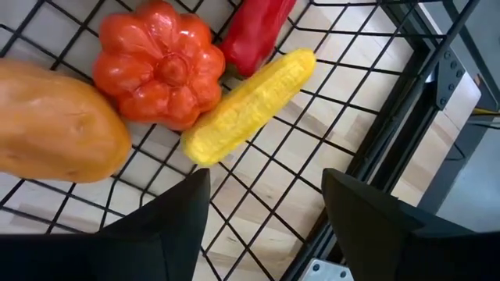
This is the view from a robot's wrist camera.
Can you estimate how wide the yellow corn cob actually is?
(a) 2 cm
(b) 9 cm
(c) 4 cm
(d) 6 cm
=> c
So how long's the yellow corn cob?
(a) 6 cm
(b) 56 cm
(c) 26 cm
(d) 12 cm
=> d
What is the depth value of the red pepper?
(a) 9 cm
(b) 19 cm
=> b
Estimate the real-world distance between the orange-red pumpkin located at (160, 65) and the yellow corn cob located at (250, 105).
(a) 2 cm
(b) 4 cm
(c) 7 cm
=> c
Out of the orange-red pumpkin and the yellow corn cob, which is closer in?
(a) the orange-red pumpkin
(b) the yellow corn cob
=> a
